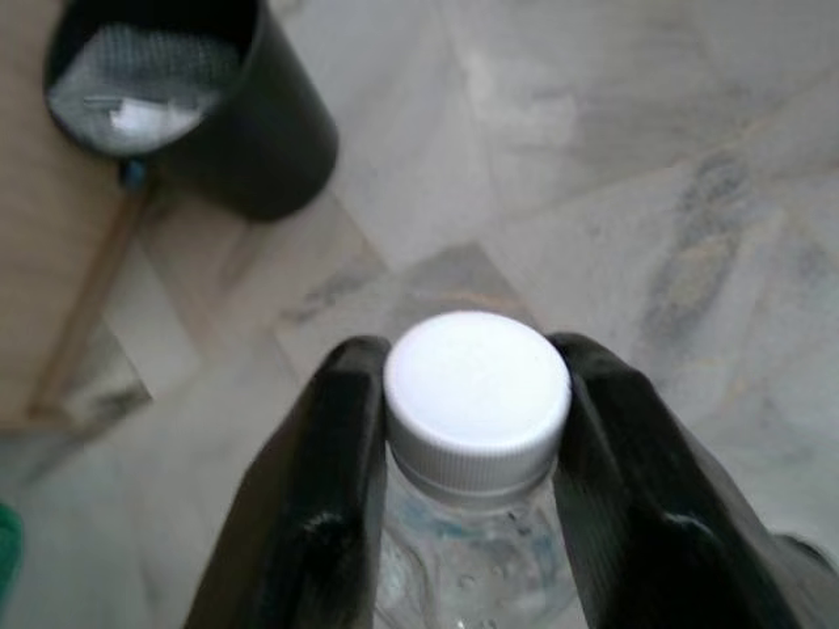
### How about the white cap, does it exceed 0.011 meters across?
yep

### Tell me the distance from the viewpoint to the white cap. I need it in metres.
approx. 0.080 meters

